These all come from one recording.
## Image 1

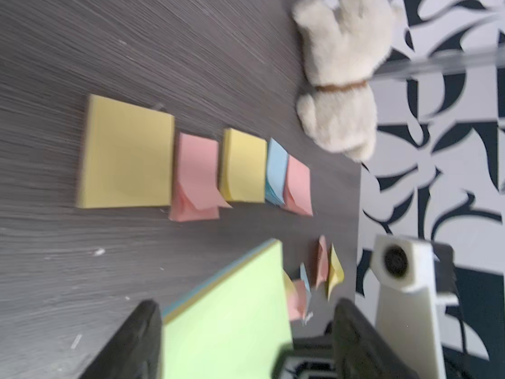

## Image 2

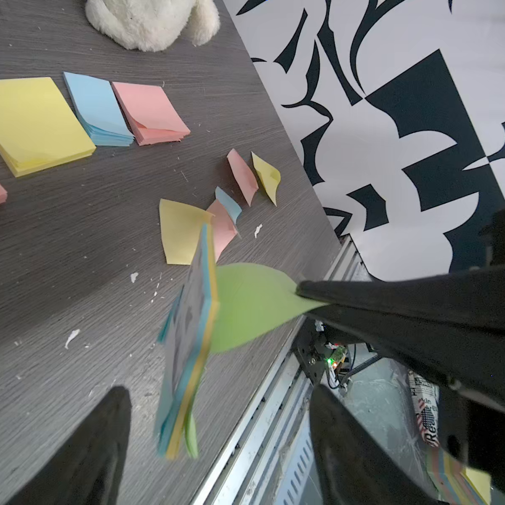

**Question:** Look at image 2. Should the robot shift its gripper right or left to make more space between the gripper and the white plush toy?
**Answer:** Right

